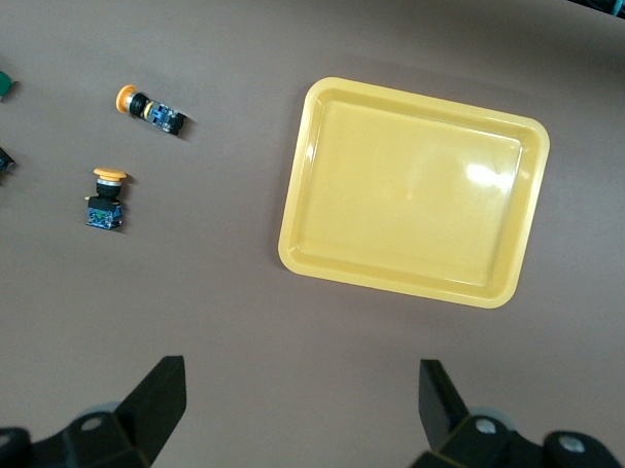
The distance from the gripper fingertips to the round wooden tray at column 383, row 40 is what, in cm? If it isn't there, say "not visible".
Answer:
not visible
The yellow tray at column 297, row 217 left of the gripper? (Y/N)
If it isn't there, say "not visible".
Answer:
Y
